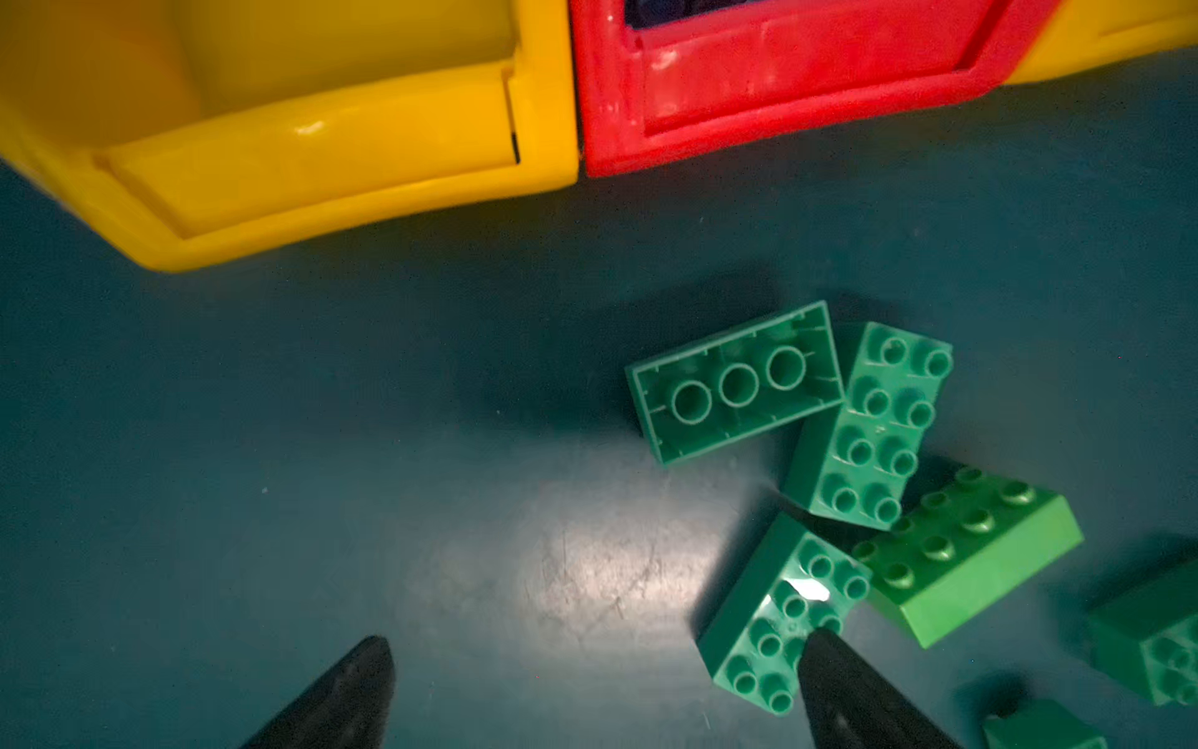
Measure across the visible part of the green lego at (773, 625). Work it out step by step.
Actual size ≈ 6.2 cm
Edges: (730, 691), (829, 544)
Apparent size = √((829 − 730)² + (691 − 544)²) = 177 px
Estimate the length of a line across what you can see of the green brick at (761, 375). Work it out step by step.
Actual size ≈ 6.6 cm
Edges: (639, 419), (834, 349)
Apparent size = √((834 − 639)² + (419 − 349)²) = 207 px
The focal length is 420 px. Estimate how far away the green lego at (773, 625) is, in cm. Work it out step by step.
Depth = focal length × actual size ÷ apparent size = 420 × 6.2 ÷ 177 = 14.7 cm
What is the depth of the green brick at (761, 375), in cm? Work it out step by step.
Depth = focal length × actual size ÷ apparent size = 420 × 6.6 ÷ 207 = 13.4 cm
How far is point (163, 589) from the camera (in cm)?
15.8
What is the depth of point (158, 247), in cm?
10.2
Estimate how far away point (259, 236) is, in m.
0.106
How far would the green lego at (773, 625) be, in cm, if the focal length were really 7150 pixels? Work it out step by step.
Depth = focal length × actual size ÷ apparent size = 7150 × 6.2 ÷ 177 = 250.5 cm
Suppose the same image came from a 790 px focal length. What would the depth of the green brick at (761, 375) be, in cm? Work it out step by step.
Depth = focal length × actual size ÷ apparent size = 790 × 6.6 ÷ 207 = 25.2 cm
